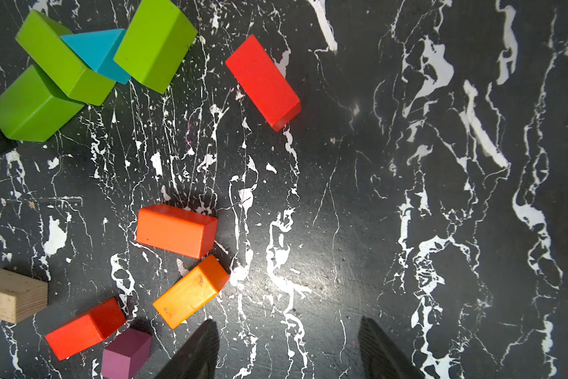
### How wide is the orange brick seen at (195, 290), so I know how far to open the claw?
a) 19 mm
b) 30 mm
b)

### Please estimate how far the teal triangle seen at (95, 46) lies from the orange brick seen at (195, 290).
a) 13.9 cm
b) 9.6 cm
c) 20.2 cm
c)

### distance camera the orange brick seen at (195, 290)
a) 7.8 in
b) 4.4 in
a)

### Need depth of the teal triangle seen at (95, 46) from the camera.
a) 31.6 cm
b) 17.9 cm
b)

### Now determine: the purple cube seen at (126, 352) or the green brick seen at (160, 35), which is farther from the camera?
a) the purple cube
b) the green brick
a)

